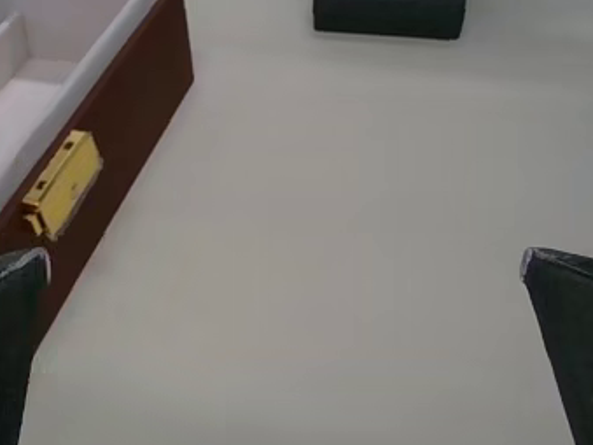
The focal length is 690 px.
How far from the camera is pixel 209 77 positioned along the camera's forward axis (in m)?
0.31

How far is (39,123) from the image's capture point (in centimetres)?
20.2

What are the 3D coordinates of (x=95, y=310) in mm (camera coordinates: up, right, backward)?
(-30, -68, -229)

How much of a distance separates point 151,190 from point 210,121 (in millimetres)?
45

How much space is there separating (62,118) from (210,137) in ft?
0.27

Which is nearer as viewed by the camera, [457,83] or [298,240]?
[298,240]

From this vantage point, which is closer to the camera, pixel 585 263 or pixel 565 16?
pixel 585 263

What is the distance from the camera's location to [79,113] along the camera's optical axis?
0.22 m

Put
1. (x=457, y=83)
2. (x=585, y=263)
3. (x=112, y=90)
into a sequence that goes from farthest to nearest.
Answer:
(x=457, y=83) > (x=112, y=90) > (x=585, y=263)

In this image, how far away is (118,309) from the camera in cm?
23.0

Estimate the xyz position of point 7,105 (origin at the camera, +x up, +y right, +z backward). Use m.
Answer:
(0.051, -0.127, -0.293)

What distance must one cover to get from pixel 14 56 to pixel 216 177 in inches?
4.71

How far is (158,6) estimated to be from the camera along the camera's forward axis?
0.26 metres

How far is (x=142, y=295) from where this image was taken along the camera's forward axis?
0.765ft

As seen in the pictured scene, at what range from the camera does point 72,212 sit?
217 millimetres

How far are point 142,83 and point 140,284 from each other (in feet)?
0.26

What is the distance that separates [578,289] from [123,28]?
0.19 metres

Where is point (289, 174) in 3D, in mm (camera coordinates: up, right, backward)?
(19, -3, -269)

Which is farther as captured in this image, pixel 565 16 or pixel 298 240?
pixel 565 16

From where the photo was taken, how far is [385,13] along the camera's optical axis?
0.32m

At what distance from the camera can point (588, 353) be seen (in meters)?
0.09

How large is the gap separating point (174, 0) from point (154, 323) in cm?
13.1

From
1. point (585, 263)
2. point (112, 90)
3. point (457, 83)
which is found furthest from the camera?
point (457, 83)
